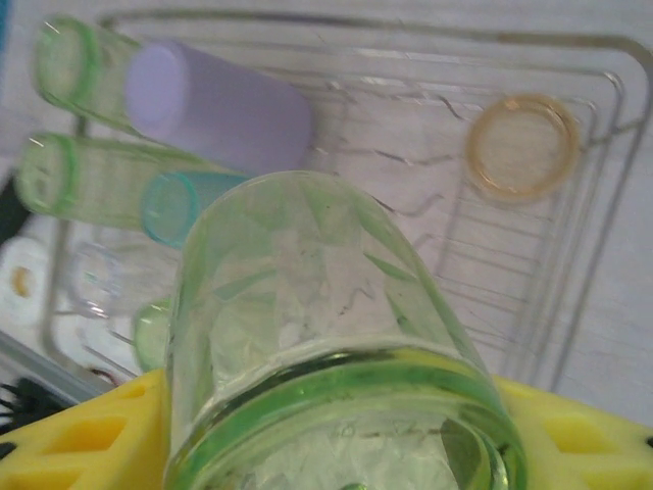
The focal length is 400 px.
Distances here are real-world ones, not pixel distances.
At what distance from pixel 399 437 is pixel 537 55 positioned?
1.084 feet

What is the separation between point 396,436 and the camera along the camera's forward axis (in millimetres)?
61

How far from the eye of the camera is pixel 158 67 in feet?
0.799

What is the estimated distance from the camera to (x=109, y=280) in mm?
332

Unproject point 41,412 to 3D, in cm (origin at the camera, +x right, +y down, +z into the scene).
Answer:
(-38.0, 22.6, 53.9)

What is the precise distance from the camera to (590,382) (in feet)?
0.940

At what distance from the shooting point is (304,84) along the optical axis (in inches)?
14.91

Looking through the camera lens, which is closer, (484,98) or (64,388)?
(484,98)

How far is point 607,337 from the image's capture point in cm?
28.2

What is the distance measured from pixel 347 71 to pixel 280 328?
1.135 feet

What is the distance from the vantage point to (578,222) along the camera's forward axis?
28.9 cm

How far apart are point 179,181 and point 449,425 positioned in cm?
26.1

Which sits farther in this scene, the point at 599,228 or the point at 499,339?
the point at 499,339

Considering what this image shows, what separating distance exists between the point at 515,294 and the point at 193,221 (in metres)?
0.246

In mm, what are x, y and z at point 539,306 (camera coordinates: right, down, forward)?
(164, 45, 300)

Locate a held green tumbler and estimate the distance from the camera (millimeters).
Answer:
(327,348), 57 millimeters

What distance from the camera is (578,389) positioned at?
0.951 ft

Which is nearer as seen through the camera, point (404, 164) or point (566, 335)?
point (566, 335)
